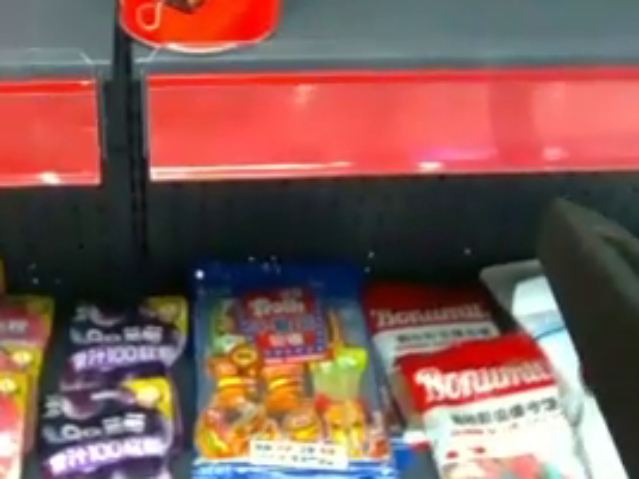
How far does the camera sit from the spot at pixel x=67, y=227 in centimetres? Just the number. 69.4
what is distance between the spot at pixel x=630, y=198 and the spot at pixel x=320, y=253
[centimetres] Just the number. 30.6
So how far away from us is the spot at pixel x=261, y=106 in this picture in centimetres? Just the number. 29.1
Which is further into the scene, the spot at pixel x=146, y=225 or the spot at pixel x=633, y=67? spot at pixel x=146, y=225
Tell me how far it is between the spot at pixel x=146, y=225 and the spot at pixel x=261, y=106. [centimetres] Just the number. 44.4
Check whether the distance from the camera to the spot at pixel x=630, y=198 is below 140 cm. Yes.
